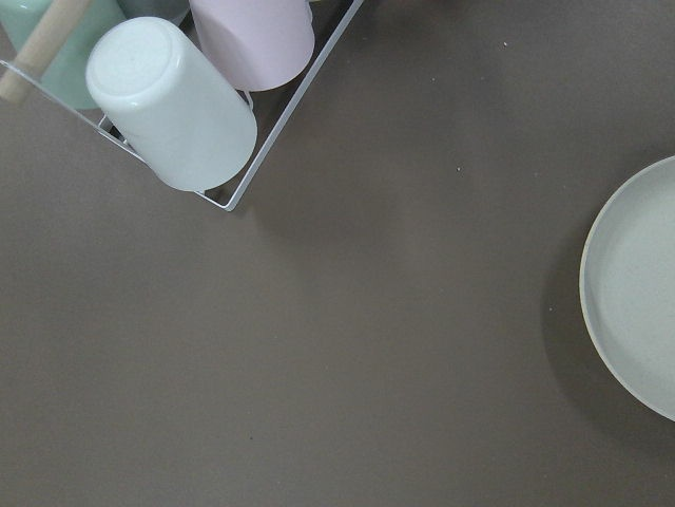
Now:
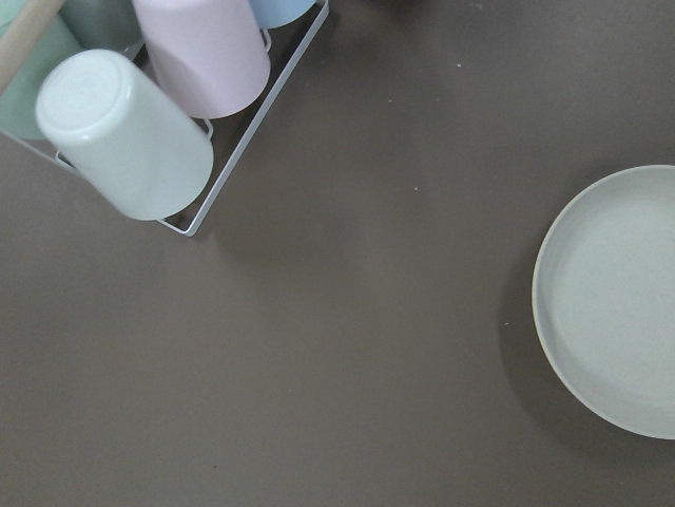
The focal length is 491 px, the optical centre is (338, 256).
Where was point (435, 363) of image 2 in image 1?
[472, 347]
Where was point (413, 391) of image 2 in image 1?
[450, 374]
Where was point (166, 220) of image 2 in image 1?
[206, 193]
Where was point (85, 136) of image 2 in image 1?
[135, 103]
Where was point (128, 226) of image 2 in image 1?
[167, 200]
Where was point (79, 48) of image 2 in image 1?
[126, 17]
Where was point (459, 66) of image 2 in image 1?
[505, 44]
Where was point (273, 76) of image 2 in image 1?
[317, 50]
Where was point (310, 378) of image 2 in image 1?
[345, 357]
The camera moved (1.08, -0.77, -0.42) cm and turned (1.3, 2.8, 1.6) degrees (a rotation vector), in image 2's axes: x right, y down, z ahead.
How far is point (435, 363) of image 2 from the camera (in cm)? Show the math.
In image 1: (472, 347)
Lens distortion: small
Corrected for the turn = (472, 347) rotated by (-1.3, -2.8, -1.6) degrees = (450, 354)
Shift in x = 450 - 435 = 15 px
Pixels from centre = 450 - 338 = 112 px
Depth = (focal length × move right - pixels from centre × move ahead) / shift = (491 × 1.08 - 112 × (-0.42)) / 15 = (530.28 - (-47.04)) / 15 = 577.32 / 15 = 38.5 cm
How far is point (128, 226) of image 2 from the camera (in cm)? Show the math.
In image 1: (167, 200)
Lens distortion: small
Corrected for the turn = (167, 200) rotated by (-1.3, -2.8, -1.6) degrees = (139, 216)
Shift in x = 139 - 128 = 11 px
Pixels from centre = 139 - 338 = -199 px
Depth = (focal length × move right - pixels from centre × move ahead) / shift = (491 × 1.08 - (-199) × (-0.42)) / 11 = (530.28 - 83.58) / 11 = 446.7 / 11 = 40.6 cm
